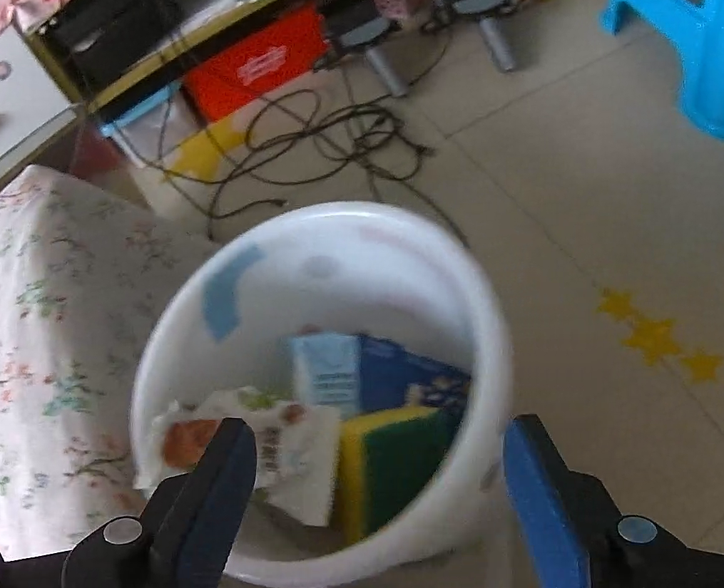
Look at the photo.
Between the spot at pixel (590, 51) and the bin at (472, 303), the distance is 71.3cm.
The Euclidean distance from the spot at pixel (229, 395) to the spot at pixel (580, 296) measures 38.2cm.
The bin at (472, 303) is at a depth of 20.3cm.
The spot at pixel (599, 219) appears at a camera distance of 53.2cm.
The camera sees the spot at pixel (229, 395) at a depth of 26.1cm.
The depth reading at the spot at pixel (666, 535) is 6.5cm.
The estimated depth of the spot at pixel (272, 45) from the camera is 78.6cm.
